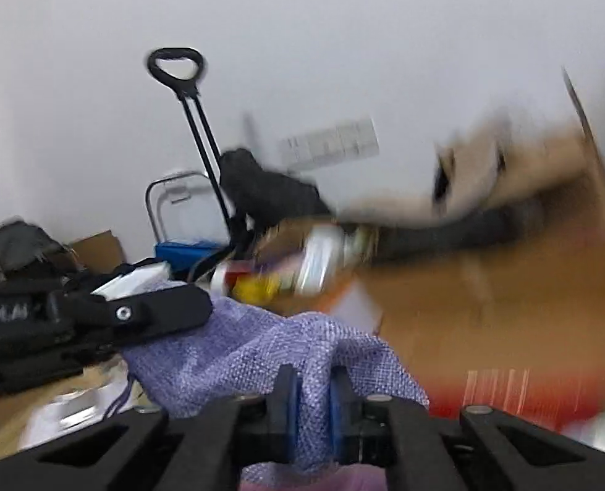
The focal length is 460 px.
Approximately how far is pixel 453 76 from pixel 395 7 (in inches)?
8.16

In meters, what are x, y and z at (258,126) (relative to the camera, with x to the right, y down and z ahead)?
(-0.117, -0.314, 1.181)

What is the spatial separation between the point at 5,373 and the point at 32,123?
66.62 inches

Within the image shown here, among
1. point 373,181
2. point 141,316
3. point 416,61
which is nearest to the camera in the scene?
point 141,316

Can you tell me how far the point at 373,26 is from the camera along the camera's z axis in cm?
97.4

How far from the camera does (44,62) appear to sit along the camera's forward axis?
1.399 m

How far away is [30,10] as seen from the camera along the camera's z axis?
4.427 ft

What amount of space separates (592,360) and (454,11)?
831 mm

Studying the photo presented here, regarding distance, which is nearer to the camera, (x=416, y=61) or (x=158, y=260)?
(x=416, y=61)

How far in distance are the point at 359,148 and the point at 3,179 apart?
61.42 inches

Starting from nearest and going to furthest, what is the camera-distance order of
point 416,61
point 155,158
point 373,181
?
point 416,61 → point 373,181 → point 155,158

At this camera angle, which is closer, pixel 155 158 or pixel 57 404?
pixel 57 404

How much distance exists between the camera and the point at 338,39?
3.340 feet

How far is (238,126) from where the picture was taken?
3.954ft

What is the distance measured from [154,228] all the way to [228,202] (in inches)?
19.75

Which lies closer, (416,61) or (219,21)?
(416,61)

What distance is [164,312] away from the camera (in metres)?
0.208

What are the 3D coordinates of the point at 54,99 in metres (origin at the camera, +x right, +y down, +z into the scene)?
(-0.897, -0.536, 1.433)

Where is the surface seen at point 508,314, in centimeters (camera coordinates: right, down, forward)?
(22.4, 7.4, 46.3)

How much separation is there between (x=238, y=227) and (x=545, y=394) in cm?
82.7

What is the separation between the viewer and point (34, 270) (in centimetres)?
143.0

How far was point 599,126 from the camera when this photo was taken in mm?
833

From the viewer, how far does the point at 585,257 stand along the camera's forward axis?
1.335 ft
